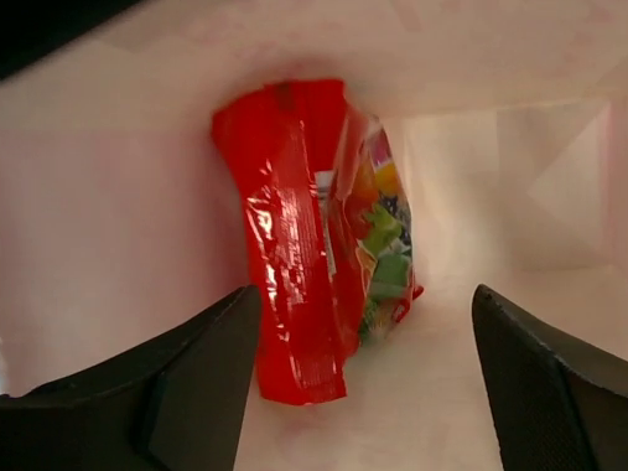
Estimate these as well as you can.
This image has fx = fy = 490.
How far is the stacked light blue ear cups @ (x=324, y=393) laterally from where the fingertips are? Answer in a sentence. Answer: The camera can't see the stacked light blue ear cups from here.
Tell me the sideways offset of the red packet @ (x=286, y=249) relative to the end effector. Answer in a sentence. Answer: I'd say 31 mm left.
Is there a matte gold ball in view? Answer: no
